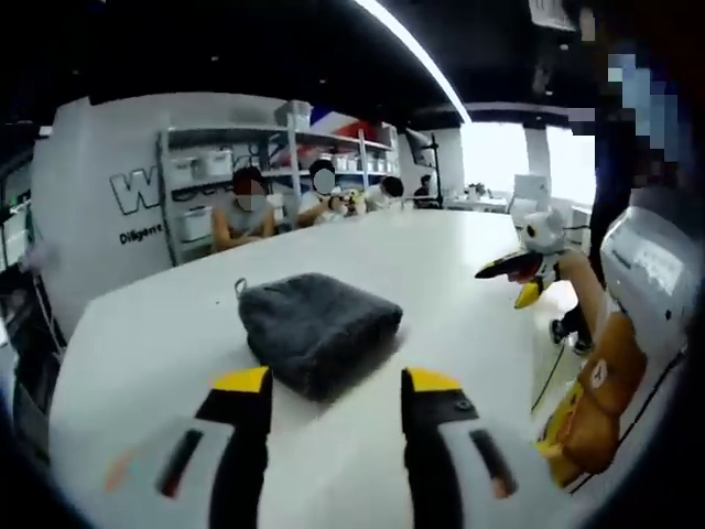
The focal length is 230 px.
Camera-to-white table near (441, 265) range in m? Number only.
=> 0.619
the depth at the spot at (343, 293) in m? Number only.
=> 0.339
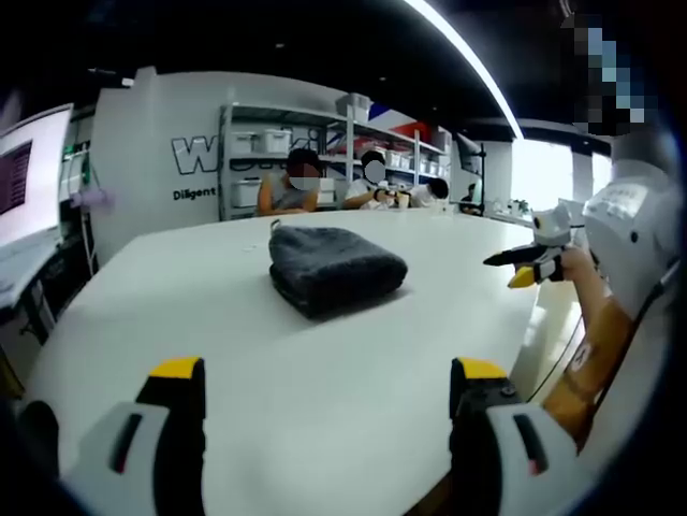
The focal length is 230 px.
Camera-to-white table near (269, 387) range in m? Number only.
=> 0.169
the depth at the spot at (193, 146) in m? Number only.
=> 1.907
